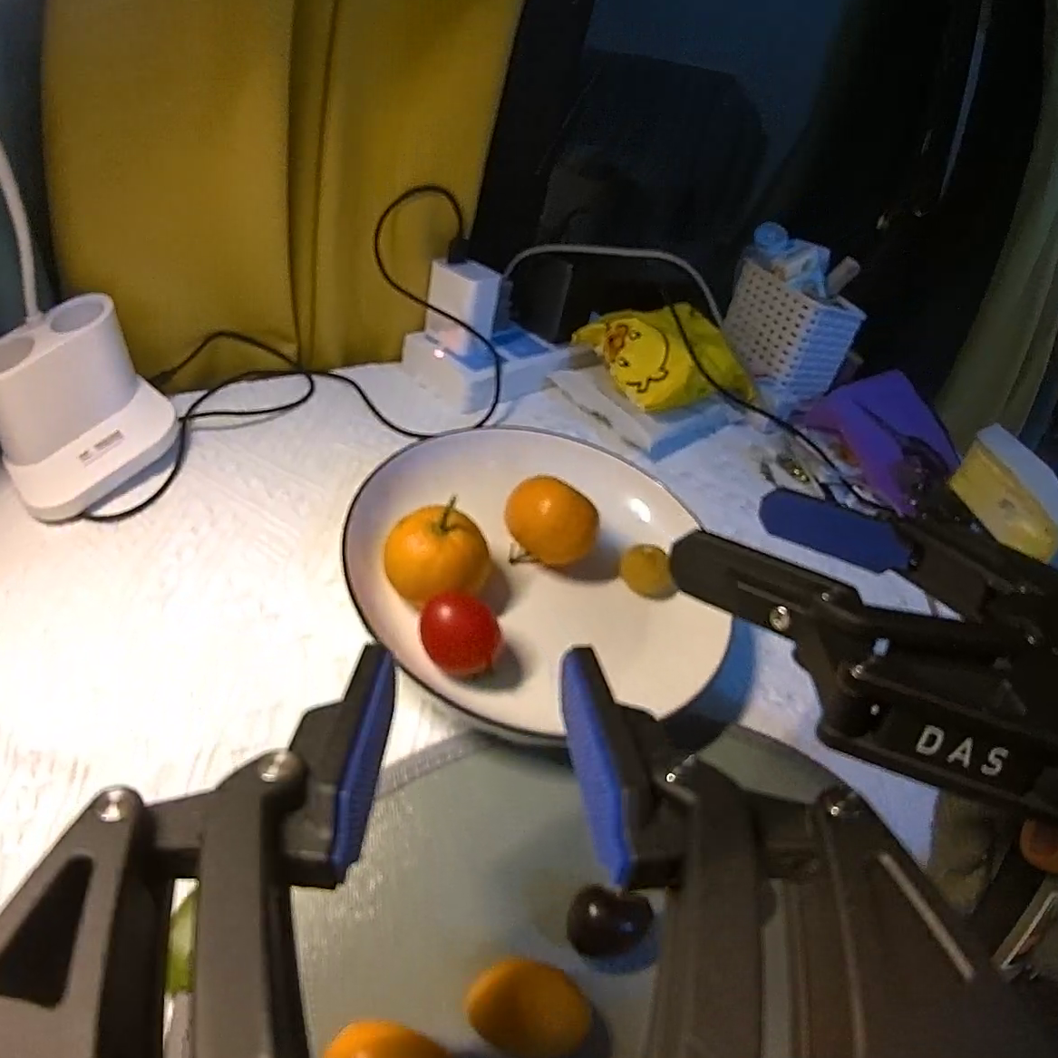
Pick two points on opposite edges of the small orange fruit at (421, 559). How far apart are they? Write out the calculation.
Real size ≈ 4.2 cm
Endpoints: (385, 572), (484, 539)
Size in the image = √((484 - 385)² + (572 - 539)²) = 104 px
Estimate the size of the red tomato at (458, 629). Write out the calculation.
Real size ≈ 3.3 cm
Endpoints: (445, 593), (475, 675)
Size in the image = √((475 - 445)² + (675 - 593)²) = 87 px
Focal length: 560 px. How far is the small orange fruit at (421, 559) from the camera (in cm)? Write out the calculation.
Distance from the camera = focal length · real size / size in the image = 560 · 4.2 / 104 = 22.6 cm
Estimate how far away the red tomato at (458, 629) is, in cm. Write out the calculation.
Distance from the camera = focal length · real size / size in the image = 560 · 3.3 / 87 = 21.2 cm
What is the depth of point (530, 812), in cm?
18.0
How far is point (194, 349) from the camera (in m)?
0.320
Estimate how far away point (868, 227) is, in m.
0.698
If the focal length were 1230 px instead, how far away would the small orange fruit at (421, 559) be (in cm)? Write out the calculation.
Distance from the camera = focal length · real size / size in the image = 1230 · 4.2 / 104 = 49.7 cm
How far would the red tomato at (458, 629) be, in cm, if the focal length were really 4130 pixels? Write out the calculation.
Distance from the camera = focal length · real size / size in the image = 4130 · 3.3 / 87 = 156.7 cm
